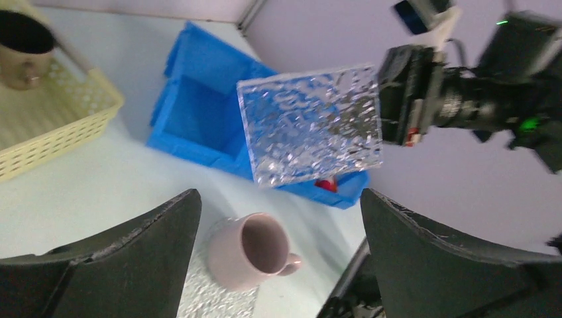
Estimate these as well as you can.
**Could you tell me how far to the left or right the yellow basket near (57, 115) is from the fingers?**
Left 31.8 cm

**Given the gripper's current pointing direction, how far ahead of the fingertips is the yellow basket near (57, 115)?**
22.4 cm

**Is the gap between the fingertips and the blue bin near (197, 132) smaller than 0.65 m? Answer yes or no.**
Yes

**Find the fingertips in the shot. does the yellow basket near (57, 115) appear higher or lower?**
Higher

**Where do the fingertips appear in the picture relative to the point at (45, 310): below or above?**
Above

